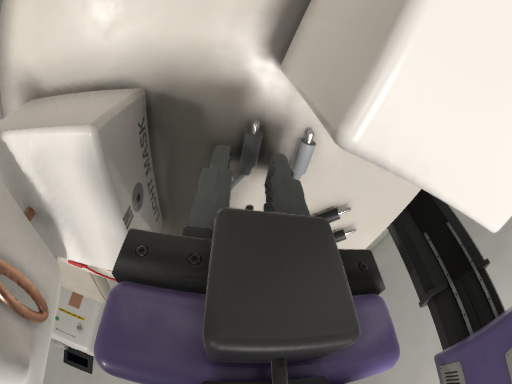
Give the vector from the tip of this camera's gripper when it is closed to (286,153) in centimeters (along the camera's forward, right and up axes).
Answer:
(1.8, 3.0, 1.2)

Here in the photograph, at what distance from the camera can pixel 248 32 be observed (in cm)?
11.6

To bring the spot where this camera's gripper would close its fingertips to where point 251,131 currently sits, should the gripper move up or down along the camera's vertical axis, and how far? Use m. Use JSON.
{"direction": "up", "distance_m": 0.024}

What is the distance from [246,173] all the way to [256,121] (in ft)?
0.144

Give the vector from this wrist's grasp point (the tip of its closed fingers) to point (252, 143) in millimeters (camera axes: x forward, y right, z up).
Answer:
(-2, 3, 16)

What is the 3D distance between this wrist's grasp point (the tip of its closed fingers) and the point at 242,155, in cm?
1.3

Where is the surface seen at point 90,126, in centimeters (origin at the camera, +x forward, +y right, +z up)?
(8.3, -7.9, 3.1)

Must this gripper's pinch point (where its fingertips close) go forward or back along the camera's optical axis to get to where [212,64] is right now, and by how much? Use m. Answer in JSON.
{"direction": "back", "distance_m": 0.029}

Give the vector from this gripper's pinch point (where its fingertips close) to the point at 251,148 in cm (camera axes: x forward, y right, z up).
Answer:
(0.1, 0.2, 1.3)

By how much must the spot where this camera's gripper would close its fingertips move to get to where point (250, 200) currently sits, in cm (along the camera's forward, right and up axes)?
(5.0, 0.0, -2.6)

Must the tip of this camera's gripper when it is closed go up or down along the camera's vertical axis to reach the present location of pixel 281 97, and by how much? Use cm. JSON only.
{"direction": "up", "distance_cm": 4.7}

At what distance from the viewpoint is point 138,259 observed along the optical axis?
0.061 metres

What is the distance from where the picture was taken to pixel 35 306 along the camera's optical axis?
1237mm

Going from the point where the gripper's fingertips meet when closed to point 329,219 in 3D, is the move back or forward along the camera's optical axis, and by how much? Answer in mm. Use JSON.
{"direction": "forward", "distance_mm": 54}

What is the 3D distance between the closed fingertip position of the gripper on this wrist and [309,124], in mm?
56

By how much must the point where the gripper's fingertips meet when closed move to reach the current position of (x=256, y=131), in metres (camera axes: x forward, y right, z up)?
(-0.004, 0.006, 0.024)

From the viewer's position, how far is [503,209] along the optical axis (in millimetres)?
71

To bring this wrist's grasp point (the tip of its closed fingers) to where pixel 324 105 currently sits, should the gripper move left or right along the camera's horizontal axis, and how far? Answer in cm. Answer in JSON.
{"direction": "right", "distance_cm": 2.4}
